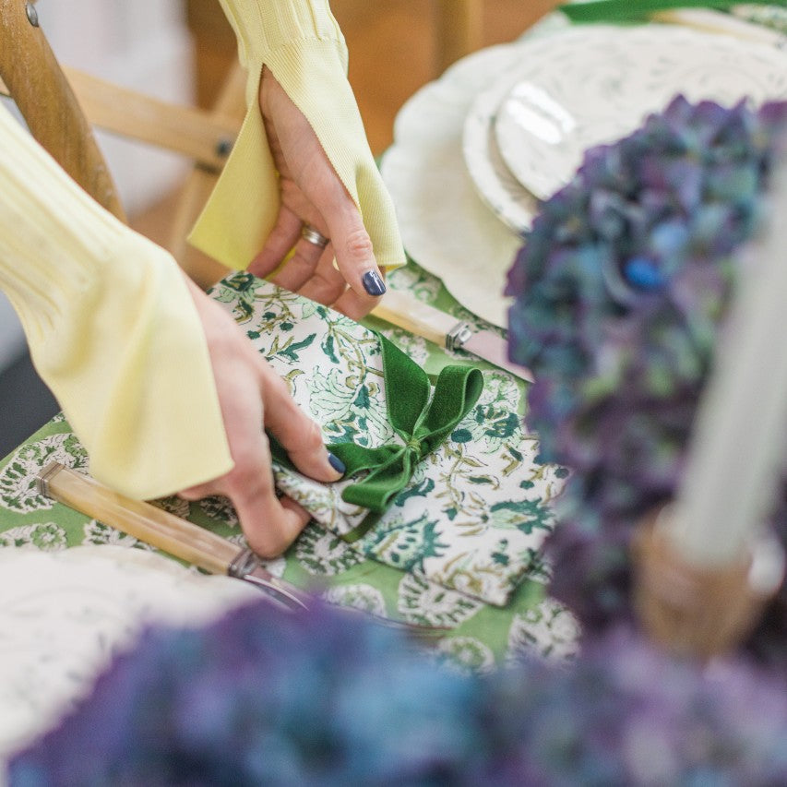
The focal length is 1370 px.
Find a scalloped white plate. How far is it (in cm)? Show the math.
Position in the image: (447, 183)
Opposite edges: (459, 61), (459, 302)
Size in the image = 302 - 61 = 241 px
True size ≈ 16.7 cm
Distance from the camera = focal length · true size / size in the image = 1370 · 16.7 / 241 = 94.9 cm
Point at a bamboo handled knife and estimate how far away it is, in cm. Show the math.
Position in the image: (165, 532)
Opposite edges: (40, 473), (305, 599)
Size in the image = √((305 - 40)² + (599 - 473)²) = 293 px
True size ≈ 15.0 cm
Distance from the camera = focal length · true size / size in the image = 1370 · 15.0 / 293 = 70.1 cm
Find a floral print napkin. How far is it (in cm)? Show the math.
Position in the image: (446, 492)
Opposite edges: (221, 281), (526, 566)
Size in the image = √((526 - 221)² + (566 - 281)²) = 417 px
True size ≈ 22.4 cm
Distance from the camera = focal length · true size / size in the image = 1370 · 22.4 / 417 = 73.6 cm
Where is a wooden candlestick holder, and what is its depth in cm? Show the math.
Position in the image: (700, 592)
Opposite edges: (634, 581), (767, 602)
Size in the image = √((767 - 634)² + (602 - 581)²) = 135 px
True size ≈ 4.6 cm
Distance from the camera = focal length · true size / size in the image = 1370 · 4.6 / 135 = 46.7 cm
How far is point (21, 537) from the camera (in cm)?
72.4
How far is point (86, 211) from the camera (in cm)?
66.5
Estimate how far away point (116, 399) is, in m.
0.658
